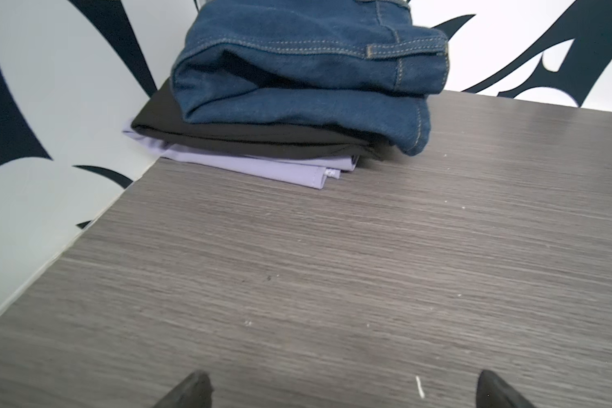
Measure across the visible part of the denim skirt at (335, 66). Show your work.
Physical size ≈ 20.7 cm
Endpoints: (184, 43), (445, 83)
Size in pixels = √((445 − 184)² + (83 − 43)²) = 264 px
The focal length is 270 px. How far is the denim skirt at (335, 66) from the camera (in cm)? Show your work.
Depth = focal length × physical size / size in pixels = 270 × 20.7 / 264 = 21.2 cm
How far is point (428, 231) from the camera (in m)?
0.21
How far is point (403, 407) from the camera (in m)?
0.14
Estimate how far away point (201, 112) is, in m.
0.21
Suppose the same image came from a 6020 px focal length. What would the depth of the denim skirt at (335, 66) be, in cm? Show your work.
Depth = focal length × physical size / size in pixels = 6020 × 20.7 / 264 = 472.0 cm
